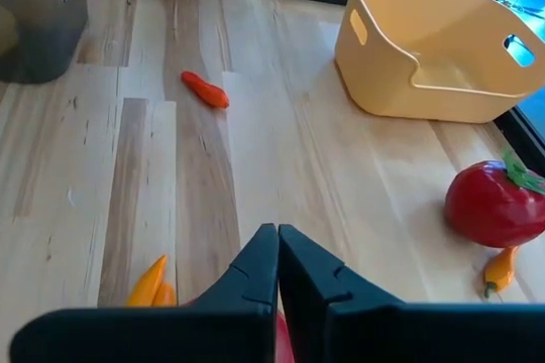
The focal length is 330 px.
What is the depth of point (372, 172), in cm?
29.2
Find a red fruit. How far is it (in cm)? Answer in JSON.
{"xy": [500, 201], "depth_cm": 23.0}
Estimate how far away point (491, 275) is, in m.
0.247
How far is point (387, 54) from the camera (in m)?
0.279
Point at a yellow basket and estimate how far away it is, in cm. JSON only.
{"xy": [428, 66], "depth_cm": 41.1}
